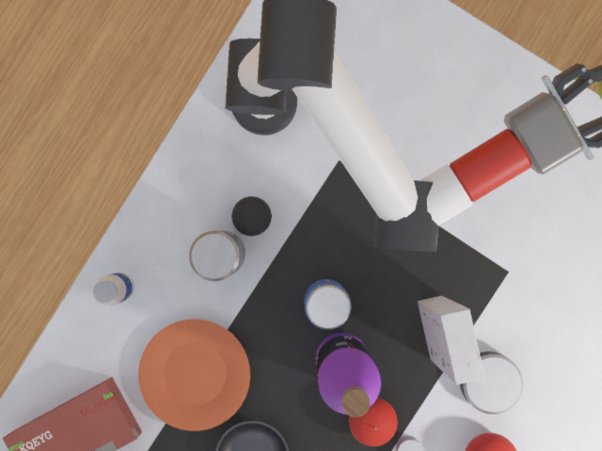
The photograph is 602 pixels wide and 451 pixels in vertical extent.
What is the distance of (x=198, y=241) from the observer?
3.461 feet

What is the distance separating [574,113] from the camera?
1178 mm

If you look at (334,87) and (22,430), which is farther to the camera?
(22,430)

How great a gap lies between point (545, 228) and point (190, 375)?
21.85 inches

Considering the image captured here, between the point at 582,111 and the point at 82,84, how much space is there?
127.3 cm

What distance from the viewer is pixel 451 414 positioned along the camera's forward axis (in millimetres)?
1176

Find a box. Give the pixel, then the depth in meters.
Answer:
[80,424], 1.135 meters

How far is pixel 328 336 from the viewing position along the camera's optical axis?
3.839 ft

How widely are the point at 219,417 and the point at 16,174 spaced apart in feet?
3.620

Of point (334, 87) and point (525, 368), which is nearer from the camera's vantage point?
point (334, 87)

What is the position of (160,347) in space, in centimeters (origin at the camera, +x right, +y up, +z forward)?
(-20.2, -17.5, 116.4)

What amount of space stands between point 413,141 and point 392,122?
1.60 inches

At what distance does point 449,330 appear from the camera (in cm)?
98.2

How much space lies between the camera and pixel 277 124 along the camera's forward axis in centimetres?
114.3

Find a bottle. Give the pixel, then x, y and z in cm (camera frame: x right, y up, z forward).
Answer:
(347, 375), at (5.4, -17.4, 94.5)

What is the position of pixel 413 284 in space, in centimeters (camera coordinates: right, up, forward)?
(16.3, -8.5, 117.6)

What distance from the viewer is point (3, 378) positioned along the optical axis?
2004mm

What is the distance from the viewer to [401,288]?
117.6cm

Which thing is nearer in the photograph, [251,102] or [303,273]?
[251,102]
